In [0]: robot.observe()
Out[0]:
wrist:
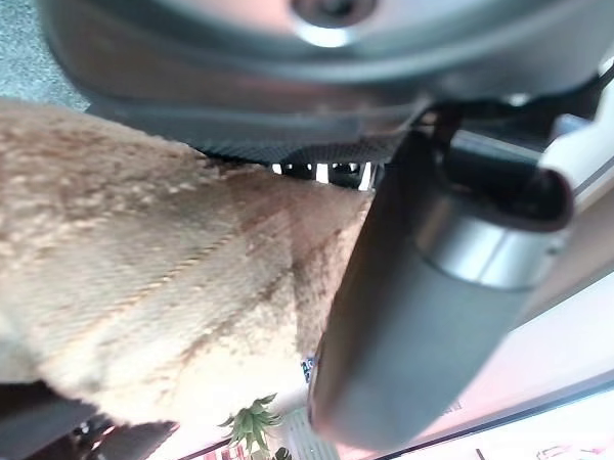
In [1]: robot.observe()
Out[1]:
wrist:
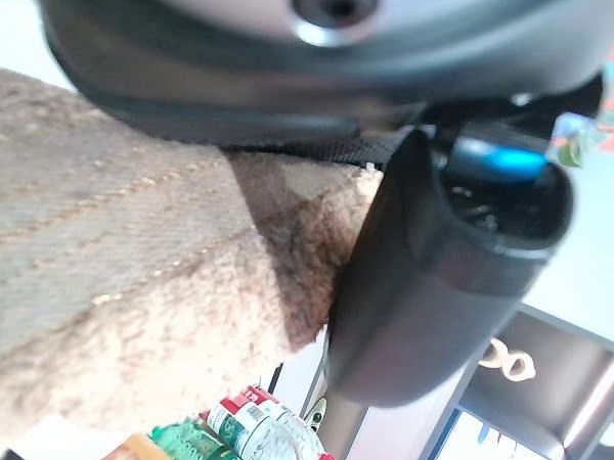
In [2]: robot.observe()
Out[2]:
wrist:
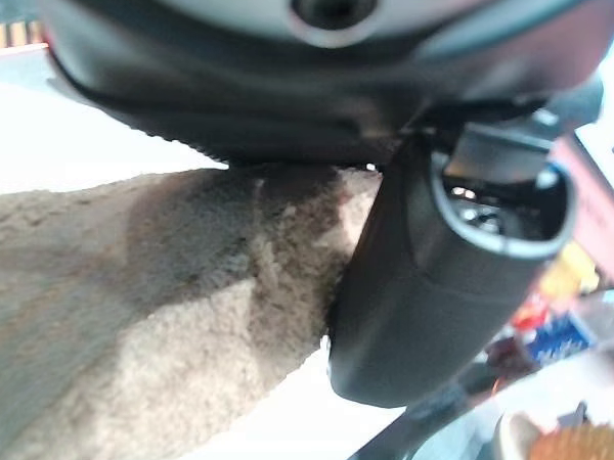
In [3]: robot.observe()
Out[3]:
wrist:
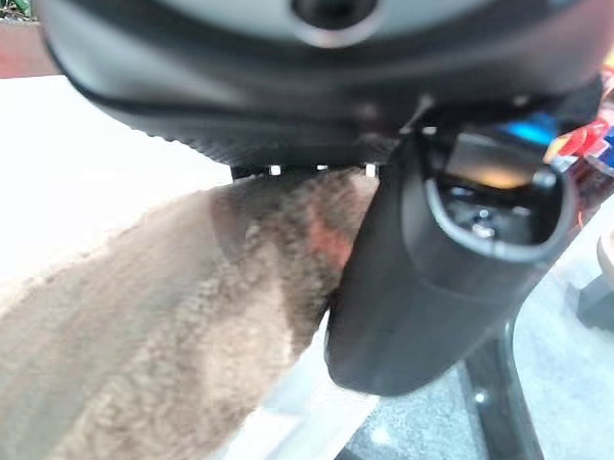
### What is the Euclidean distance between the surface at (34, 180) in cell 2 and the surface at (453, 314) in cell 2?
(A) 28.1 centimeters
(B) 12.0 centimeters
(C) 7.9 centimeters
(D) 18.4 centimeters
(A)

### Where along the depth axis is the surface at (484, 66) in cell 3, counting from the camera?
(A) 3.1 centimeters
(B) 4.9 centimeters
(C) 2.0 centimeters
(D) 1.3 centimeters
(B)

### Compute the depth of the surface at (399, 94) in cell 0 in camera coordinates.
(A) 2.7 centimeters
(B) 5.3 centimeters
(B)

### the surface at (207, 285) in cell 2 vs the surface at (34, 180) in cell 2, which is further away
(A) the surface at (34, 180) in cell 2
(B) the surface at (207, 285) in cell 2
(A)

